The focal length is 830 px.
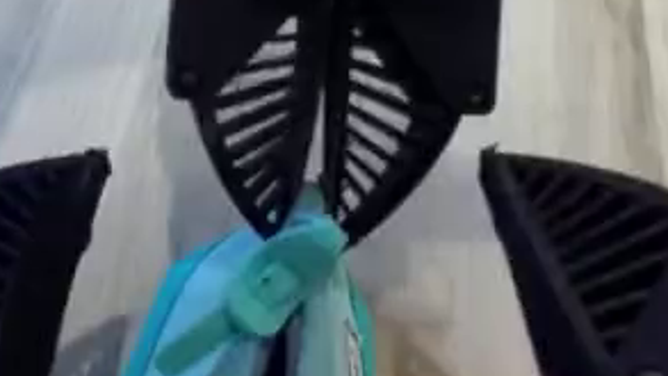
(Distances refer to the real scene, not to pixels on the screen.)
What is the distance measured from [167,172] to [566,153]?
0.564 ft

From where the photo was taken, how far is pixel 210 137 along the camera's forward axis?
21.8 centimetres

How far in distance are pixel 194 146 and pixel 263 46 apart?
0.138 m

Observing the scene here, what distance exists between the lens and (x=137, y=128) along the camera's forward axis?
33.6cm

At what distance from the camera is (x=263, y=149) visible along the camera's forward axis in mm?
230

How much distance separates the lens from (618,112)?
0.387 meters

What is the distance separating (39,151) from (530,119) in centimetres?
21.0

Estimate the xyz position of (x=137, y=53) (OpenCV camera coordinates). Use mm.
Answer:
(-85, -58, 352)

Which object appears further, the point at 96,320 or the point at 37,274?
the point at 96,320

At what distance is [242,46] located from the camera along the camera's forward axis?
8.06 inches

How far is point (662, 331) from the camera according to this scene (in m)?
0.127

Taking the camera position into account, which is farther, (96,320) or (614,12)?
(614,12)

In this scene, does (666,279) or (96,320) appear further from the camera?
(96,320)

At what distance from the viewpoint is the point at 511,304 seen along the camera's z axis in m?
0.331

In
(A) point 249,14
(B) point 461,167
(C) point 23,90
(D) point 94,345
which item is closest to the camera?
(A) point 249,14

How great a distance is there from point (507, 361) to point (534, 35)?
16.1cm

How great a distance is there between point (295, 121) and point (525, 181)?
0.074 m

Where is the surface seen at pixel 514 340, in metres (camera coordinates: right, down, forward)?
(0.067, 0.056, 0.325)

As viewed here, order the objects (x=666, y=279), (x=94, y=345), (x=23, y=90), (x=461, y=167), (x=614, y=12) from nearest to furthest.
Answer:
(x=666, y=279) < (x=94, y=345) < (x=23, y=90) < (x=461, y=167) < (x=614, y=12)

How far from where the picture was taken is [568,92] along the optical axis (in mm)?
387

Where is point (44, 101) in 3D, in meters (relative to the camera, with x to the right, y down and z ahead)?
(-0.118, -0.035, 0.333)

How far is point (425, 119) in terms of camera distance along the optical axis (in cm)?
22.4

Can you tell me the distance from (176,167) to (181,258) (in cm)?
3.9
